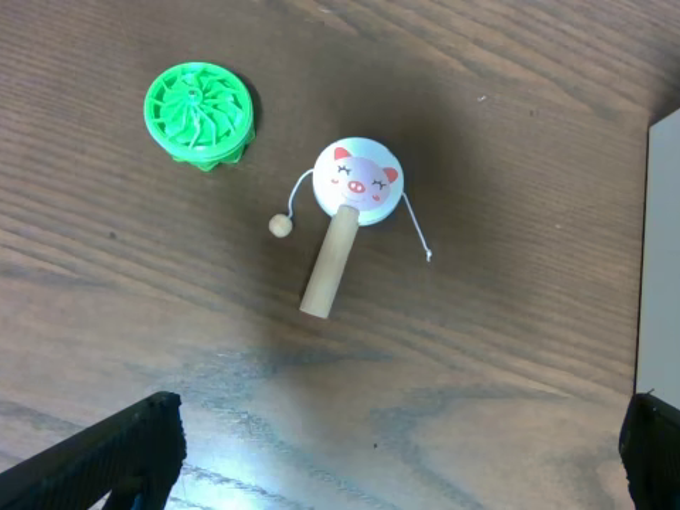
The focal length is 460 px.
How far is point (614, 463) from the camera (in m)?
0.26
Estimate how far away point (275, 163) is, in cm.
25.5
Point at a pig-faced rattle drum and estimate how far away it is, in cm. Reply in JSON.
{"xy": [359, 182], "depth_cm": 25.0}
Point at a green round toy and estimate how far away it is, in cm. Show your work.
Location: (199, 106)
Endpoints: (145, 116), (252, 116)
Size in pixels = 252 - 145 = 107 px
Actual size: about 5.1 cm
Distance from the camera = focal length * actual size / size in pixels = 460 * 5.1 / 107 = 21.9 cm
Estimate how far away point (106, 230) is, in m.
0.23
